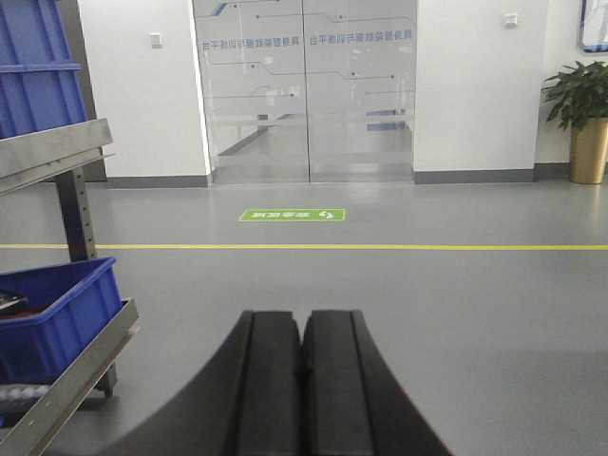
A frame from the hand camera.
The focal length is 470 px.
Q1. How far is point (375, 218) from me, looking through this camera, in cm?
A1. About 309.0cm

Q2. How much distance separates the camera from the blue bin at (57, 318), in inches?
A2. About 43.4in

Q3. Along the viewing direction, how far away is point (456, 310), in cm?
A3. About 193.2cm

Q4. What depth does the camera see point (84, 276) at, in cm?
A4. About 136.0cm

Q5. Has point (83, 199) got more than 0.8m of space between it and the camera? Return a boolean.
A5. True

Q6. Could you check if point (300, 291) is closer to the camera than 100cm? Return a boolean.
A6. False

